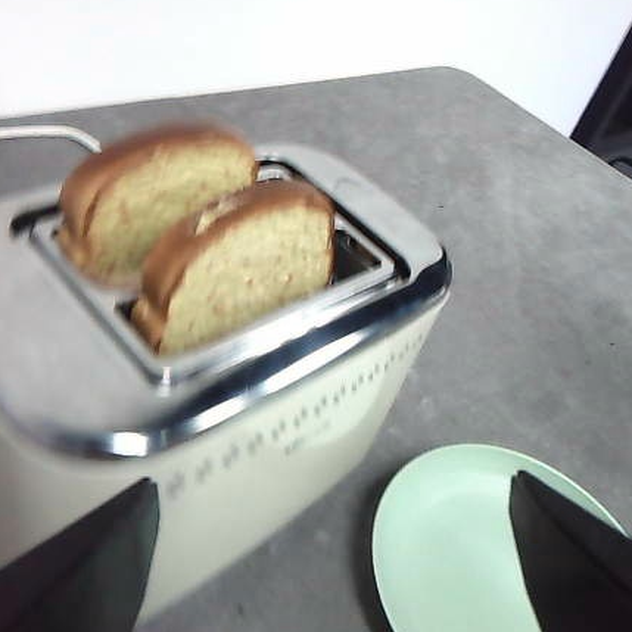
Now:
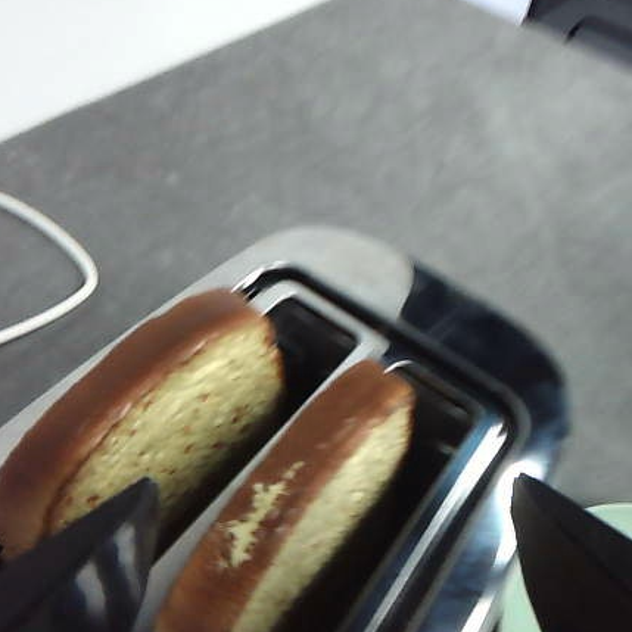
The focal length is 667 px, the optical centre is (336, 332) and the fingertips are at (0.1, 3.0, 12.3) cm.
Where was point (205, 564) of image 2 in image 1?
[181, 230]
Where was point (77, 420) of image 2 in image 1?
[125, 148]
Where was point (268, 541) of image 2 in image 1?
[218, 227]
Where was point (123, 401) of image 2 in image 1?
[155, 144]
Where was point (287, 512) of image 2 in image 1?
[234, 216]
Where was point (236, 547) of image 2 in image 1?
[200, 226]
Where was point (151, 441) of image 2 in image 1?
[166, 191]
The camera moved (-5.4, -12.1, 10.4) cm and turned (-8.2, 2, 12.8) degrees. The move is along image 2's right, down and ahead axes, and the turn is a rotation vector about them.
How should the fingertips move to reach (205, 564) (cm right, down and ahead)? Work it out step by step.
Same point in image 1: (181, 230)
Lens distortion: small
With the camera's turn undone = (181, 230) rotated by (8.2, -2, -12.8) degrees = (121, 170)
Shift in y = 170 - 564 = -394 px
Pixels from centre = 170 - 332 = -162 px
Depth = (focal length × move down - pixels from centre × move ahead) / shift = (667 × (-12.1) - (-162) × 10.4) / (-394) = (-8070.7 - (-1684.8)) / (-394) = -6385.9 / (-394) = 16.2 cm
Right of the camera = (x - centre x) × depth / focal length = (205 - 336) × 16.2 / 667 = -3.2 cm
Down from the camera = (y - centre y) × depth / focal length = (564 - 332) × 16.2 / 667 = 5.6 cm
Offset = (right, down, depth) - fingertips = (-3.2, 5.6, 16.2) - (0.1, 3.0, 12.3) = (-3.3, 2.6, 3.9) cm
Between the fingers? no
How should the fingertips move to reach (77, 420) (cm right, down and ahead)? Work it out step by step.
Same point in image 1: (125, 148)
Lens distortion: small
With the camera's turn undone = (125, 148) rotated by (8.2, -2, -12.8) degrees = (40, 96)
Shift in y = 96 - 420 = -324 px
Pixels from centre = 96 - 332 = -236 px
Depth = (focal length × move down - pixels from centre × move ahead) / shift = (667 × (-12.1) - (-236) × 10.4) / (-324) = (-8070.7 - (-2454.4)) / (-324) = -5616.3 / (-324) = 17.3 cm
Right of the camera = (x - centre x) × depth / focal length = (77 - 336) × 17.3 / 667 = -6.7 cm
Down from the camera = (y - centre y) × depth / focal length = (420 - 332) × 17.3 / 667 = 2.3 cm
Offset = (right, down, depth) - fingertips = (-6.7, 2.3, 17.3) - (0.1, 3.0, 12.3) = (-6.8, -0.7, 5.0) cm
Between the fingers? no
